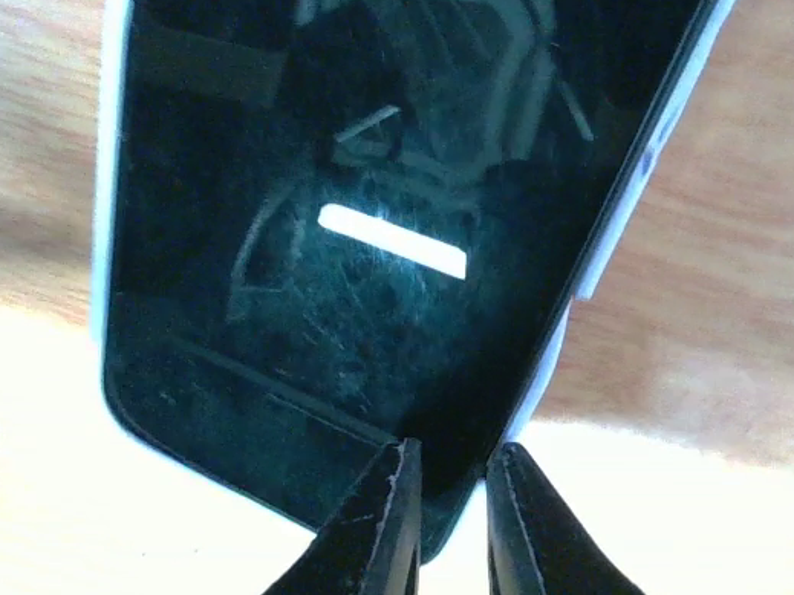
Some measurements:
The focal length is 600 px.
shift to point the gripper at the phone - Left by 0.9cm, then up by 5.4cm.
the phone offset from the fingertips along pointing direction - 0.9cm.
